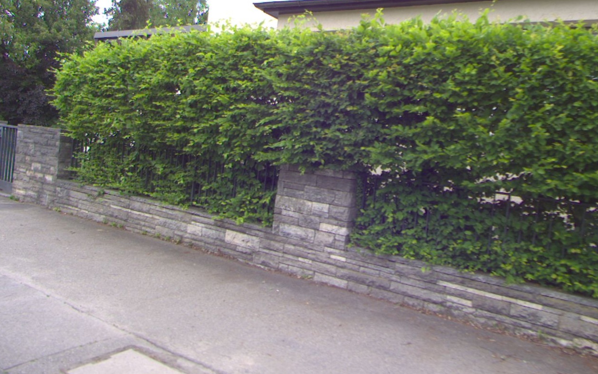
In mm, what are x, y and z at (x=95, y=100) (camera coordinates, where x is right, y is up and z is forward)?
(-3166, 1298, 7479)

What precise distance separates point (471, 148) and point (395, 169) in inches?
32.6

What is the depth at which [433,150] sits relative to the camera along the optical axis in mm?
4517

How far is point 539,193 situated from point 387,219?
67.0 inches

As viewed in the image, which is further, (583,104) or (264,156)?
(264,156)

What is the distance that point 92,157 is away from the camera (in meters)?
8.34

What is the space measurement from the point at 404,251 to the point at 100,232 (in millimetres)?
4581

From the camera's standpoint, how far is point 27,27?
20.7 meters

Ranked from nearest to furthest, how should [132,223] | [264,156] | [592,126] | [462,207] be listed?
[592,126] < [462,207] < [264,156] < [132,223]

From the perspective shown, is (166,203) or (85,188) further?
(85,188)

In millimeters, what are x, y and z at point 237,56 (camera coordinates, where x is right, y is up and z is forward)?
(-755, 1541, 5800)

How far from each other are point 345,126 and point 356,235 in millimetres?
1209

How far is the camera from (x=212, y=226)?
21.1 feet

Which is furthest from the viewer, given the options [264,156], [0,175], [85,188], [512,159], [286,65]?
[0,175]

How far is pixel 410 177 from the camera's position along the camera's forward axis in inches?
201

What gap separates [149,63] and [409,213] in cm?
421

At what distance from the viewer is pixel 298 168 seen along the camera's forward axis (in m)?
5.64

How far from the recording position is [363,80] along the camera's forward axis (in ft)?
16.9

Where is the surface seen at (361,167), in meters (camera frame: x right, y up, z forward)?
(0.73, 0.22, 5.44)

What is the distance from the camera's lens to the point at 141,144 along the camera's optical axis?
7181mm

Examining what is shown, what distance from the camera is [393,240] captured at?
5098 millimetres

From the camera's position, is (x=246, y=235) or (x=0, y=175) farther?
(x=0, y=175)

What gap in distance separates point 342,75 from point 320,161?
3.08 ft
